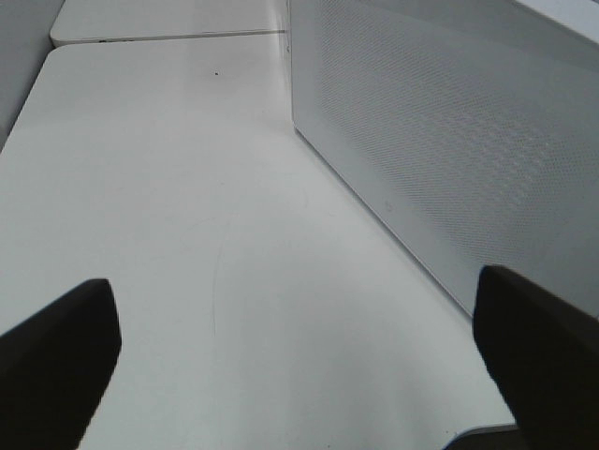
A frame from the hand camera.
pixel 373,154 distance from pixel 510,367 (cm) = 31.1
depth at pixel 155,418 (cm) = 33.7
pixel 373,154 camera depth (cm) = 40.6
pixel 177,94 z-depth (cm) = 59.3
pixel 439,258 z-depth (cm) = 38.6
range delta pixel 312,116 minus pixel 349,379 (cm) = 13.3
pixel 510,367 distance from viewpoint (cm) = 10.6
dist pixel 155,418 to pixel 177,94 (cm) = 39.4
